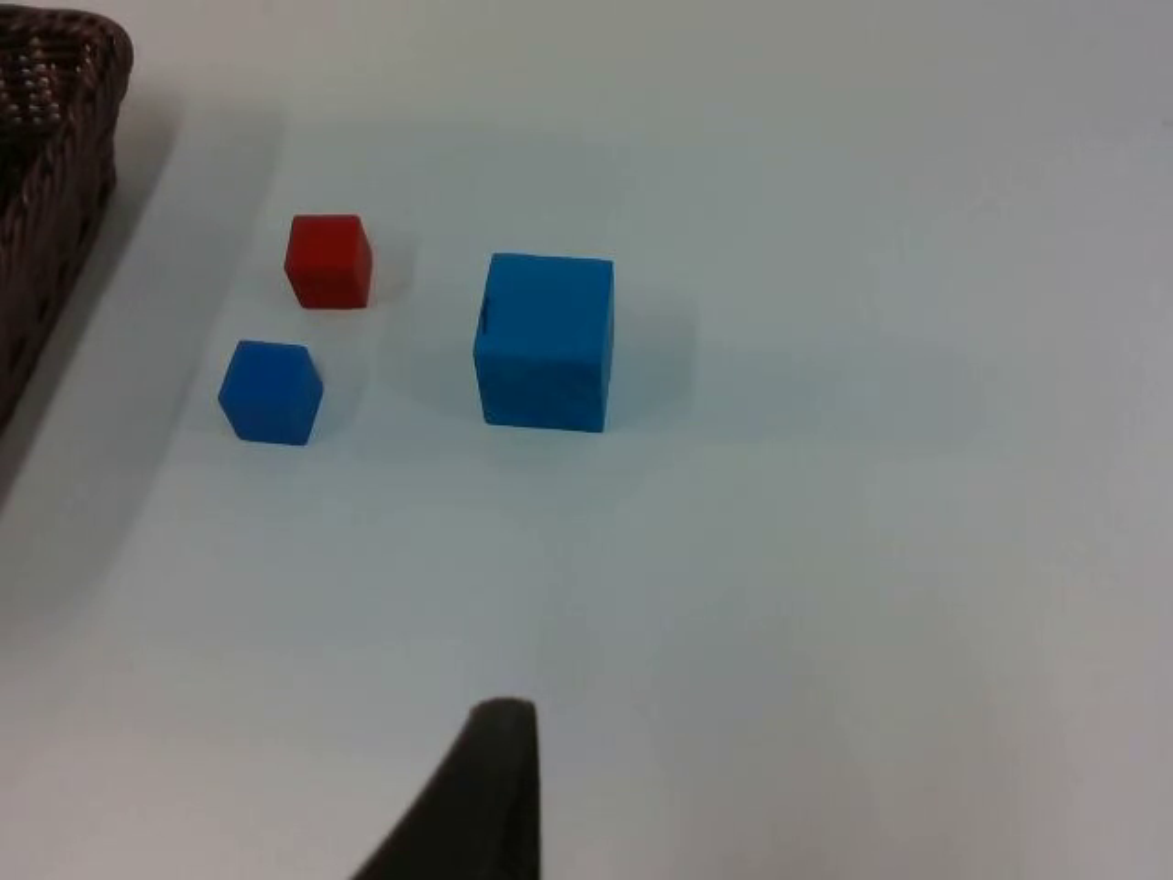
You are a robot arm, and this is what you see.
Please state which is smaller in reality, the blue cube at (547, 310) or the small red cube at (327, 257). small red cube
Move the basket at (63, 59), not the camera: which way, horizontally, gets it centred in the image? right
What vertical direction in the picture is the basket at (63, 59) from the blue cube at (547, 310), up or down? up
